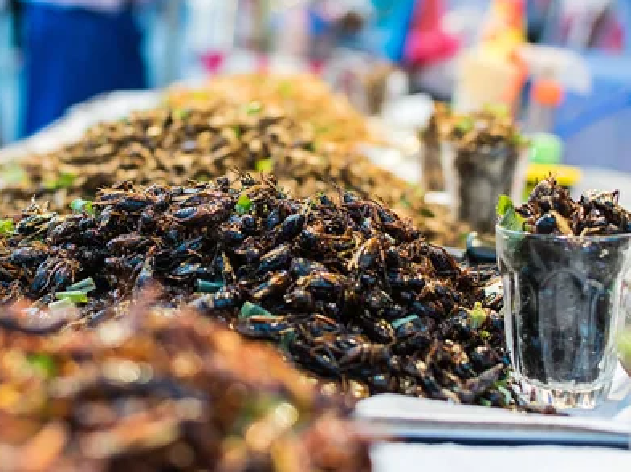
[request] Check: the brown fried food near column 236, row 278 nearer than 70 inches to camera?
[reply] Yes.
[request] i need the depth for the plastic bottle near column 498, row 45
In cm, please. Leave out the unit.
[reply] 150.7
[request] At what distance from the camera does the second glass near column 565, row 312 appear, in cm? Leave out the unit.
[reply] 86.4
